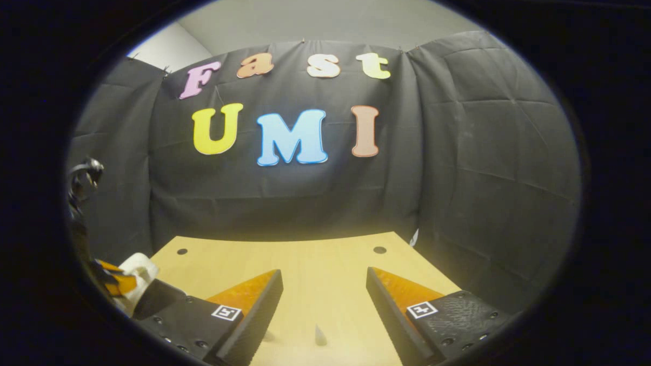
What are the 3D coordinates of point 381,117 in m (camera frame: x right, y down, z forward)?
(0.297, -0.404, 0.863)

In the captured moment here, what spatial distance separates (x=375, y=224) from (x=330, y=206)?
0.917 ft

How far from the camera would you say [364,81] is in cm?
82.6

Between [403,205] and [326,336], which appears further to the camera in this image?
[403,205]

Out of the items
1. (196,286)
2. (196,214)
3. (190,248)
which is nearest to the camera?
(196,286)

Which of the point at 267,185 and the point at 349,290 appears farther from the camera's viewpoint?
the point at 267,185

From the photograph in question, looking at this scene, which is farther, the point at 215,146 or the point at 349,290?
the point at 215,146

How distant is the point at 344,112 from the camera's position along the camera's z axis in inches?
32.14

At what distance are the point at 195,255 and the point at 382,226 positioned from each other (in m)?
0.911

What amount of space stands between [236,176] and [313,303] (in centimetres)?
66.8

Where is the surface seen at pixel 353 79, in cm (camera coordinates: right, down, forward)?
(15.9, -65.4, 81.6)

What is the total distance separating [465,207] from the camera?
622 millimetres

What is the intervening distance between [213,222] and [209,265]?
34.5 centimetres

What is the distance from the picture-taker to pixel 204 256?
0.496 m

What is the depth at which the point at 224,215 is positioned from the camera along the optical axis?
0.746m

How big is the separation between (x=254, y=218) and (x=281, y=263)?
334 mm

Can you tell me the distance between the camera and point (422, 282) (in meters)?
0.412

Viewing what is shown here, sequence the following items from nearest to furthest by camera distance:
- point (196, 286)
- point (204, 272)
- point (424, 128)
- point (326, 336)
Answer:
point (326, 336) → point (196, 286) → point (204, 272) → point (424, 128)

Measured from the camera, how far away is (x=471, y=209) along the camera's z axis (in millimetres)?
588

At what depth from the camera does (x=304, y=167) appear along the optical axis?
79.5 cm

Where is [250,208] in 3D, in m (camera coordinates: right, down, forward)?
(-0.346, 0.127, 0.766)

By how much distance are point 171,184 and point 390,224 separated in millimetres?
1227

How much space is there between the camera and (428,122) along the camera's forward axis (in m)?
0.832
